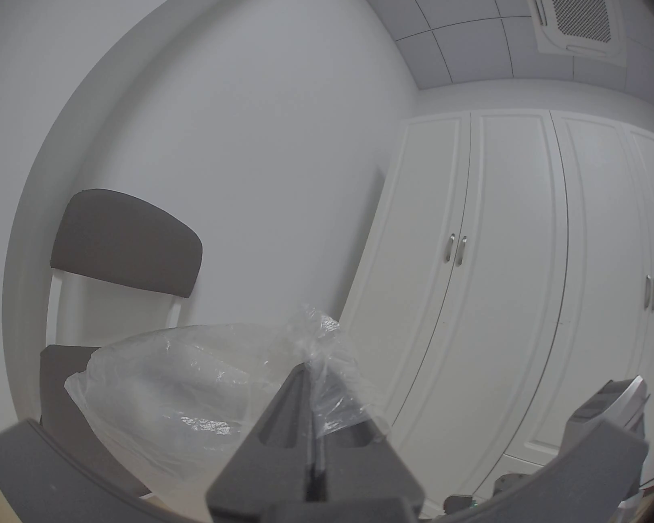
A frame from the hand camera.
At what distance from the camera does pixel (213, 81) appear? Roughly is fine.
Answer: About 51 cm
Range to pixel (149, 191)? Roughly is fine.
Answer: About 47 cm
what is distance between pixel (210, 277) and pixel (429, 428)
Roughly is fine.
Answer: About 93 cm
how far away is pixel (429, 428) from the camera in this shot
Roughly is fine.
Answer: About 56 cm
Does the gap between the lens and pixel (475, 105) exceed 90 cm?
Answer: Yes
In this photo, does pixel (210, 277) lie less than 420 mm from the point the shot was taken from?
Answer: No
